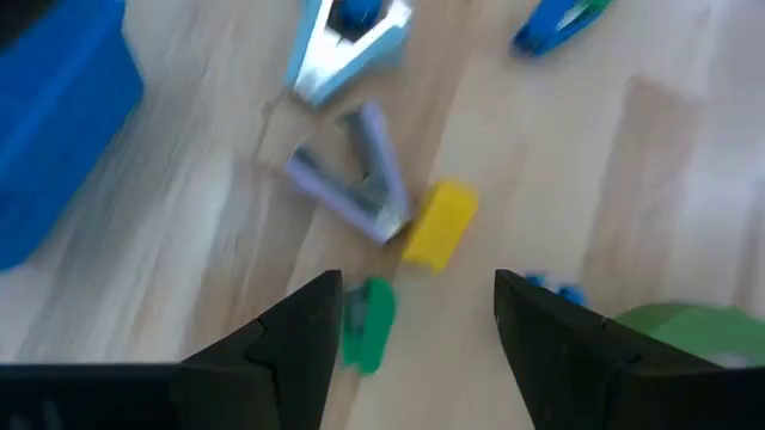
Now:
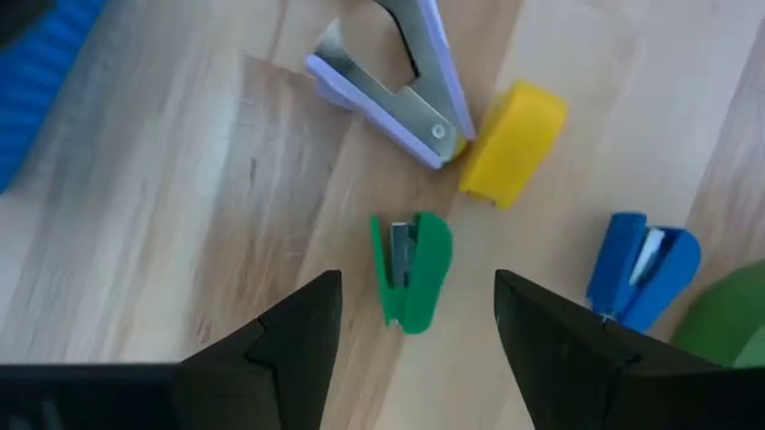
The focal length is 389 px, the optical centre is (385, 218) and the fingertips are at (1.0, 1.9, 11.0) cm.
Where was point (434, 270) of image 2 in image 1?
[382, 323]
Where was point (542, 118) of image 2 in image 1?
[459, 205]
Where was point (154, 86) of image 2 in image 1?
[160, 178]
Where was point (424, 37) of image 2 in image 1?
[375, 146]
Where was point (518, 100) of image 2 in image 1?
[441, 193]
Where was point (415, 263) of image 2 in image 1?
[367, 318]
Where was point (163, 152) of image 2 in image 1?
[163, 228]
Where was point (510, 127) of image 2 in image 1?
[437, 212]
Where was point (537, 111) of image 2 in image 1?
[456, 200]
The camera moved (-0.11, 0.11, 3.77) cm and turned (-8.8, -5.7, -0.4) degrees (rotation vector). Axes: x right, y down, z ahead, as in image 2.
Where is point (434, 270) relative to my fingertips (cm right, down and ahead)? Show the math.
Same point in image 1: (382, 323)
Lens distortion: small
Without the rotation = (382, 323) rotated by (8.8, 5.7, 0.4) degrees = (420, 261)
Disparity in x = 420 − 434 = -14 px
Pixels from centre = 420 − 385 = 35 px
Depth = (focal length × move right − pixels from centre × move ahead) ÷ disparity = (389 × (-0.11) − 35 × 3.77) ÷ (-14) = (-42.79 − 131.95) ÷ (-14) = -174.74 ÷ (-14) = 12.5 cm
Right of the camera = (x − centre x) × depth ÷ focal length = (434 − 385) × 12.5 ÷ 389 = 1.6 cm
Down from the camera = (y − centre y) × depth ÷ focal length = (270 − 218) × 12.5 ÷ 389 = 1.7 cm
Offset = (right, down, depth) − fingertips = (1.6, 1.7, 12.5) − (1.0, 1.9, 11.0) = (0.6, -0.2, 1.5) cm
Is that point where the fingertips would close? no
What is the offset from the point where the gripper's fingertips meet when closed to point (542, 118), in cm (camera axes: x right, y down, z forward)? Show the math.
Same point in image 1: (459, 205)
Lens distortion: small
Without the rotation = (459, 205) rotated by (8.8, 5.7, 0.4) degrees = (502, 144)
Disparity in x = 502 − 542 = -40 px
Pixels from centre = 502 − 385 = 117 px
Depth = (focal length × move right − pixels from centre × move ahead) ÷ disparity = (389 × (-0.11) − 117 × 3.77) ÷ (-40) = (-42.79 − 441.09) ÷ (-40) = -483.88 ÷ (-40) = 12.1 cm
Right of the camera = (x − centre x) × depth ÷ focal length = (542 − 385) × 12.1 ÷ 389 = 4.9 cm
Down from the camera = (y − centre y) × depth ÷ focal length = (118 − 218) × 12.1 ÷ 389 = -3.1 cm
Offset = (right, down, depth) − fingertips = (4.9, -3.1, 12.1) − (1.0, 1.9, 11.0) = (3.9, -5.0, 1.1) cm
Is that point where the fingertips would close? no
